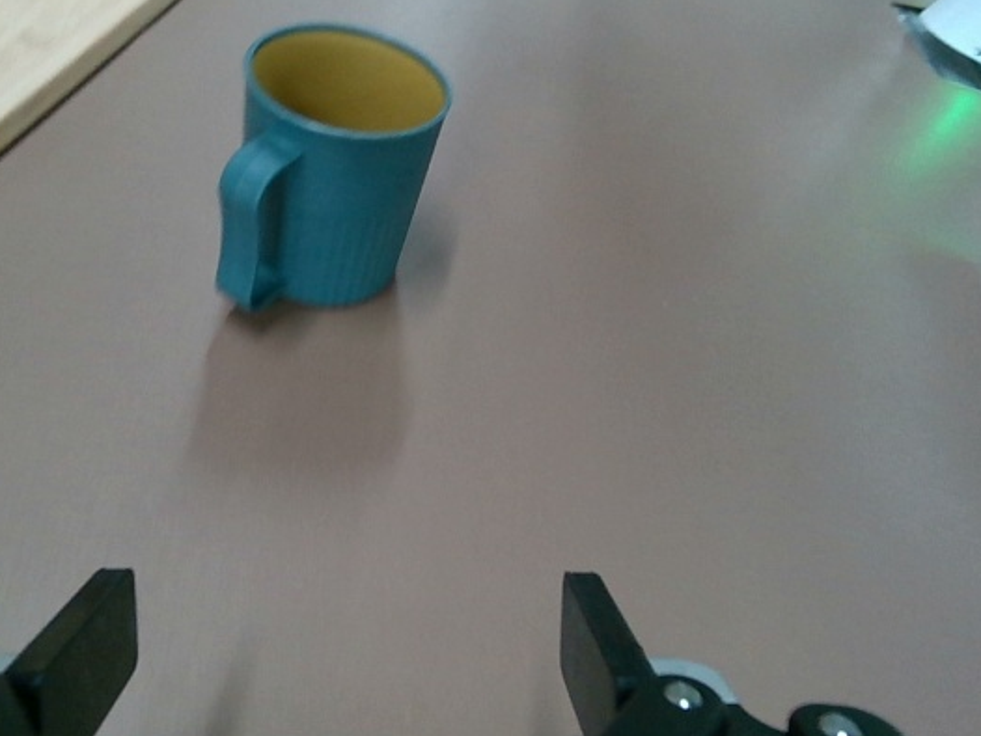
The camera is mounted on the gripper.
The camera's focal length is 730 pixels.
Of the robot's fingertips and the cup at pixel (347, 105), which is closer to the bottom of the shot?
The robot's fingertips.
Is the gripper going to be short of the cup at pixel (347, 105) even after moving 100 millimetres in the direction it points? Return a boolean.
true
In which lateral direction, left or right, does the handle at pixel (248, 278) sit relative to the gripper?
Left.
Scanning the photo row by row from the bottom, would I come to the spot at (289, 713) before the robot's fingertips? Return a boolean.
True.
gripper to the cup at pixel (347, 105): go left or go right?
left
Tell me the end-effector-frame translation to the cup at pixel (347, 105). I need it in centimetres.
Left by 1.2 centimetres, up by 14.0 centimetres, forward by 16.6 centimetres.
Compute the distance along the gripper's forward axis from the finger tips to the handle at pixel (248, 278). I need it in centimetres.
11.9 centimetres.
